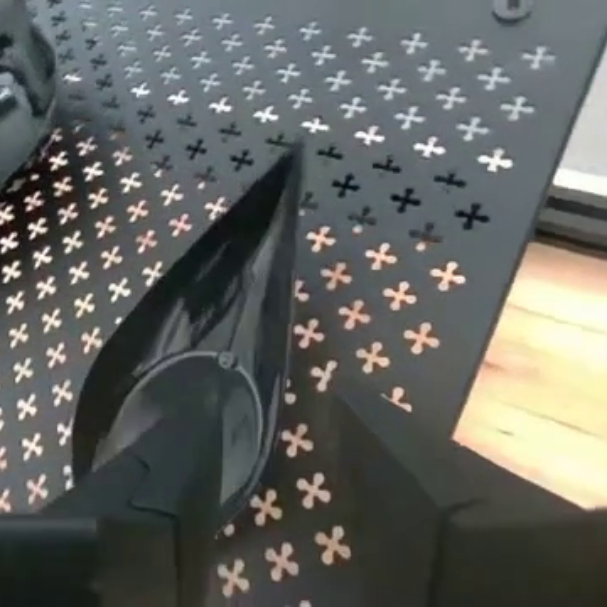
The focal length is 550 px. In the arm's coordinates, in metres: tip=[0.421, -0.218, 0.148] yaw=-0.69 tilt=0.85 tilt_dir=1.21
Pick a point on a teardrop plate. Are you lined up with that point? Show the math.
Teardrop plate: pixel (199, 361)
Going straight down, the gripper lands at: (300, 418)
Error right in the picture ≈ -0.021 m
Error up in the picture ≈ 0.013 m
Picture right, in the arm's axes = (cos(yaw), sin(yaw)) = (cos(-0.69), sin(-0.69)) = (0.771, -0.637)
Picture up, in the arm's axes = (-sin(yaw), cos(yaw)) = (0.637, 0.771)
Move = error right · picture right + error up · picture up = -0.021 · (0.771, -0.637) + 0.013 · (0.637, 0.771) = (-0.008, 0.023) m
Goal = tip + move = (0.421, -0.218) + (-0.008, 0.023) = (0.413, -0.195) m
Length of the move = √((-0.008)² + 0.023²) = 0.024 m
Lined up (within 0.02 m)? 0.024 ≥ 0.02, so no
